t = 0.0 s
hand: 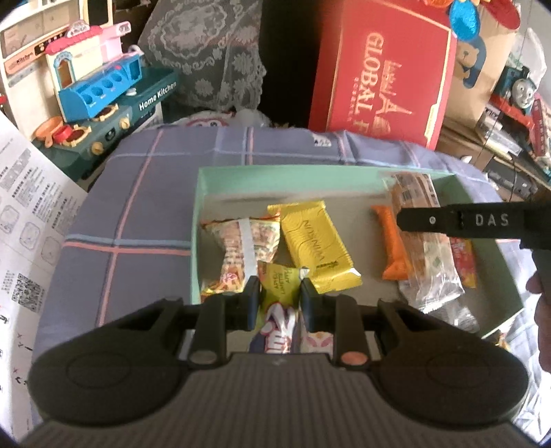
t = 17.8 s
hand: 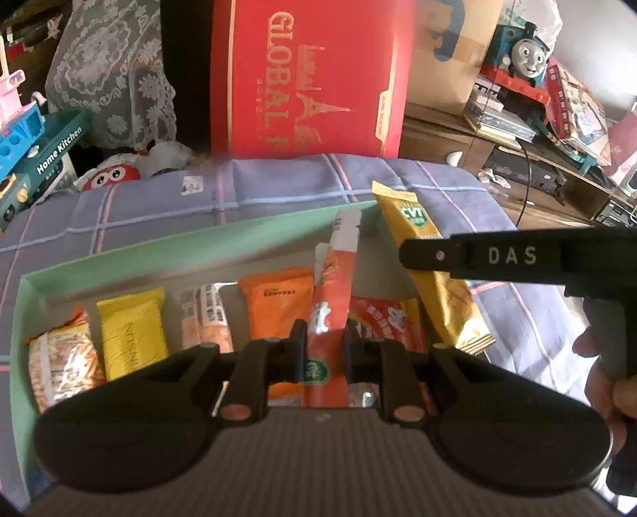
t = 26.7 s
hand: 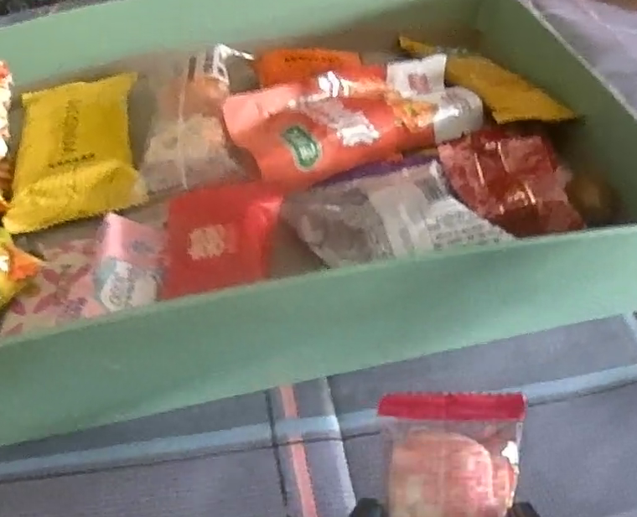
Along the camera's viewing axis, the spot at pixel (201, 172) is 26.9cm out.
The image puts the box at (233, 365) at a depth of 21.0cm.
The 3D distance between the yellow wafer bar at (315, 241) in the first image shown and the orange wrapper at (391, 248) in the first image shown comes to 9.3cm.
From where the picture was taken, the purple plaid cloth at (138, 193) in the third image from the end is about 31.3cm away.
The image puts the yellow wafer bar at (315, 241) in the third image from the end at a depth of 26.8cm.
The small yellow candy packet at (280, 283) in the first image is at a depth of 14.0cm.
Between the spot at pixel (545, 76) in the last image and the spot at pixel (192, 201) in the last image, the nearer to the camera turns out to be the spot at pixel (192, 201) in the last image.
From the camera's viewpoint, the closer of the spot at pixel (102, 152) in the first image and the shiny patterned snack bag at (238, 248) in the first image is the shiny patterned snack bag at (238, 248) in the first image.
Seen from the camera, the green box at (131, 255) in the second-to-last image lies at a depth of 21.5cm.
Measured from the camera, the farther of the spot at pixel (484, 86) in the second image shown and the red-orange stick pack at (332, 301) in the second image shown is the spot at pixel (484, 86) in the second image shown.
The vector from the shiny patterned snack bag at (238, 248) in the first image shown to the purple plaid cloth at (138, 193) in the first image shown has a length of 19.3cm.
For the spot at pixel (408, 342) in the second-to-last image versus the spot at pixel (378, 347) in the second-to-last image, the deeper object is the spot at pixel (408, 342) in the second-to-last image.
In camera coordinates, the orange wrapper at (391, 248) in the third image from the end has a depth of 27.7cm.
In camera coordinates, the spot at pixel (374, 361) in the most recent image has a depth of 23.2cm.
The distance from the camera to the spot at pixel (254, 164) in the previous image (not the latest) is 37.8cm.
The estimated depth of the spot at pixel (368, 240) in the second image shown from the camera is 32.2cm.
